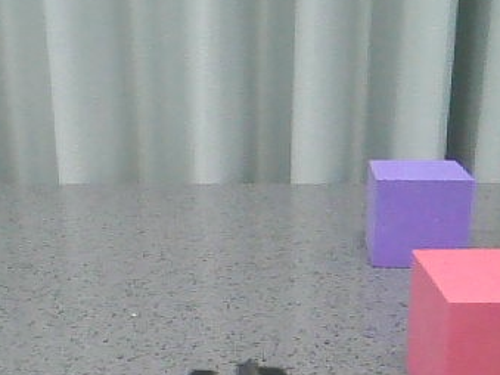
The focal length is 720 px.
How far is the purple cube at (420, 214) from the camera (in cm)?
45.4
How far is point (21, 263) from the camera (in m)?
0.499
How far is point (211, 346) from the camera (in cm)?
37.3
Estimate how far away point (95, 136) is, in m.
0.714
